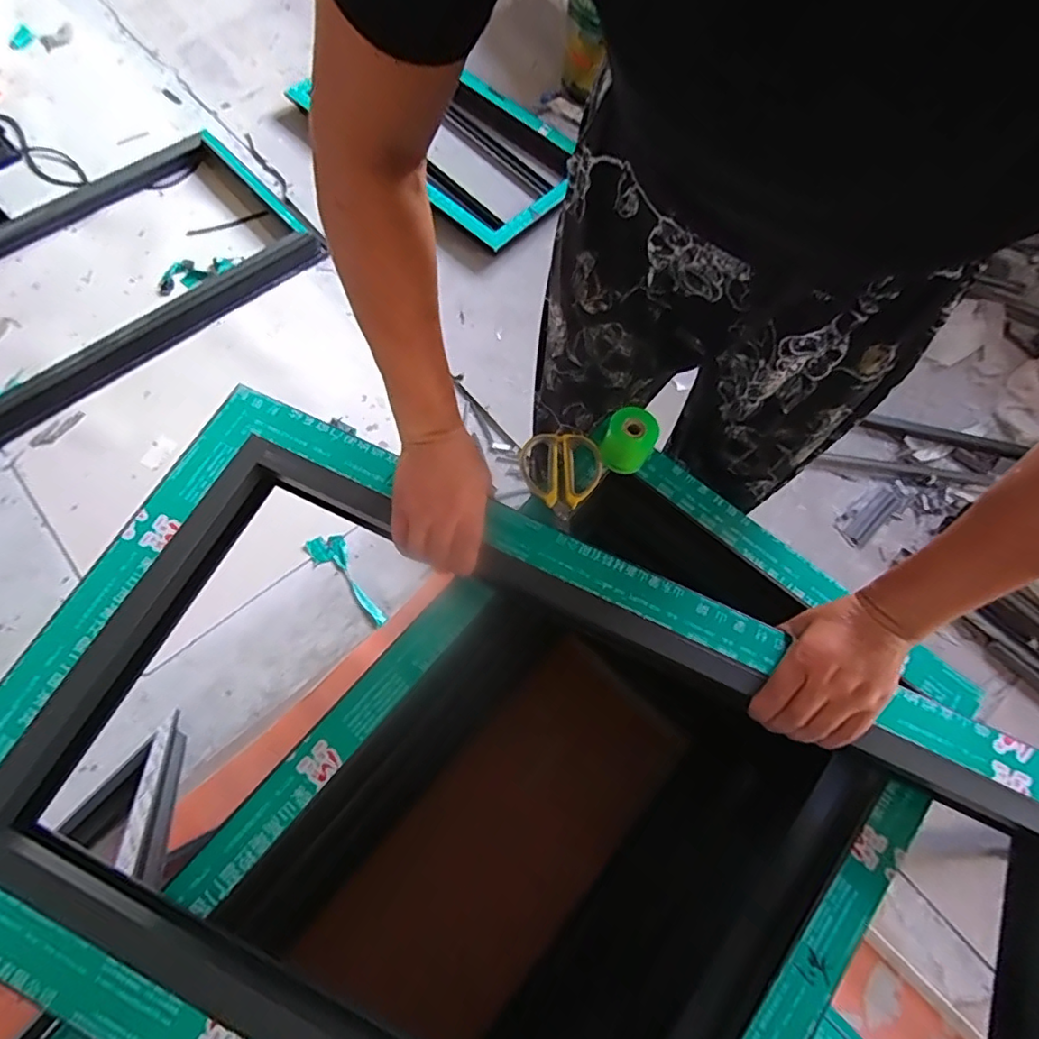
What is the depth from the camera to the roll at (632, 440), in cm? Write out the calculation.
Opposite edges: (628, 406), (628, 474)
Actual size parallel to the image plane ≈ 7.4 cm
Size in the image = 474 − 406 = 68 px
Focal length ≈ 570 px
Distance = focal length × actual size / size in the image = 570 × 7.4 / 68 = 62.0 cm
